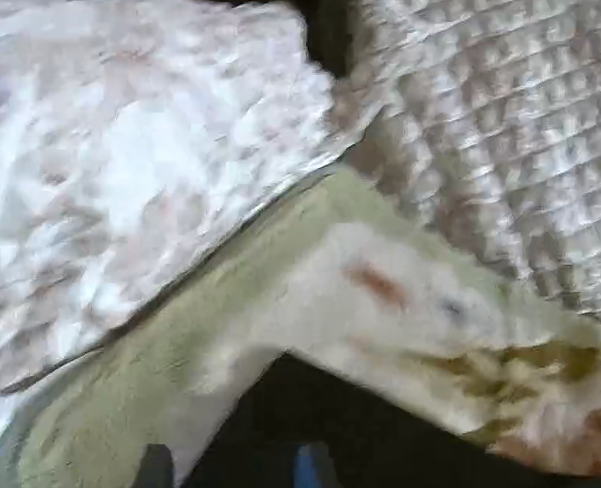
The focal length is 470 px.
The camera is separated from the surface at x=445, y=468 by 22.6 cm.
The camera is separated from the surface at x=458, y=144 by 50.6 cm.
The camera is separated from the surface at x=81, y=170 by 20.9 cm.
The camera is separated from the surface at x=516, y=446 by 27.6 cm.
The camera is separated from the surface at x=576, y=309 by 50.3 cm.
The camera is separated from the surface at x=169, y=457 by 10.3 cm.
